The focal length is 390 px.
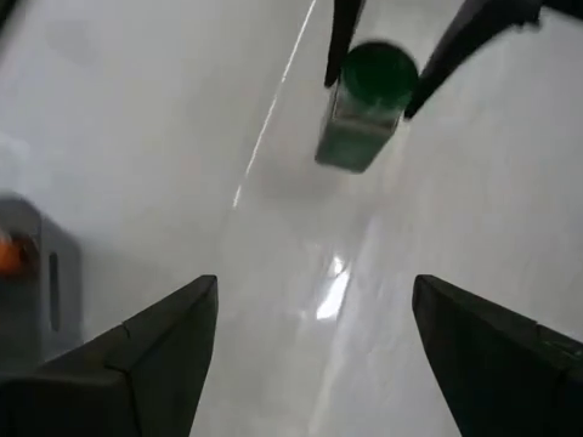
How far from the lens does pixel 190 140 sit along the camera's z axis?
381 millimetres

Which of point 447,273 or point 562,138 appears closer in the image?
point 447,273

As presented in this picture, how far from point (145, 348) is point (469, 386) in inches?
2.55

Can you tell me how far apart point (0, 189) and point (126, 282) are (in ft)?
0.485

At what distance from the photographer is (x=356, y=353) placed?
1.149ft

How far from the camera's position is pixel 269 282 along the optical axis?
0.357m

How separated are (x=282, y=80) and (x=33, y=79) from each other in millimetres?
247

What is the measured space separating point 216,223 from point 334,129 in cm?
16.5

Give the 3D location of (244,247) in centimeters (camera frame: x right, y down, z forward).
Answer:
(-4.3, 2.6, 36.2)

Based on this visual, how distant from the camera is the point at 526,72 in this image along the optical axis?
1.421 feet

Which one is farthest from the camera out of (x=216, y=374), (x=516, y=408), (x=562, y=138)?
(x=562, y=138)

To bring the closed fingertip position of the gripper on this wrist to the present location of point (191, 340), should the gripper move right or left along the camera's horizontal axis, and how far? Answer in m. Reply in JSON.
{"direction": "left", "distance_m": 0.029}

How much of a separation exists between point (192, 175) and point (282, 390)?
0.211 metres

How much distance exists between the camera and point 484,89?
42.3cm

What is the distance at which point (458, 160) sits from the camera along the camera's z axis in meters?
0.401

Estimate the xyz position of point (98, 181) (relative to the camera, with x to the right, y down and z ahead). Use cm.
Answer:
(-18.1, -3.5, 36.4)

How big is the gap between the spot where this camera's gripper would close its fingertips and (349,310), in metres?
0.260

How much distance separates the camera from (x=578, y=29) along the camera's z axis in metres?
0.452

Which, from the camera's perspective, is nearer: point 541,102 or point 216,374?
point 216,374

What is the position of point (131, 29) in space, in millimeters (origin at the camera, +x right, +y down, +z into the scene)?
(-166, -195, 402)

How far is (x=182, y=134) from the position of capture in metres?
0.381

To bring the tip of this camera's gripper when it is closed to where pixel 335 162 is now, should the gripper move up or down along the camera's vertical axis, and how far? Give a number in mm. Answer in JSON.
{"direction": "up", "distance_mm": 62}

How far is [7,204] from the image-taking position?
283 millimetres

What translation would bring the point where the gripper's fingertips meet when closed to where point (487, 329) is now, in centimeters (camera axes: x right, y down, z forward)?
(3.0, 0.1, -3.5)

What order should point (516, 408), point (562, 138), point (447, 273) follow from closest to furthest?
point (516, 408), point (447, 273), point (562, 138)

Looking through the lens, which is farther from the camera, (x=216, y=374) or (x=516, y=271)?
(x=516, y=271)

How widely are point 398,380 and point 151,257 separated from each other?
0.247 metres
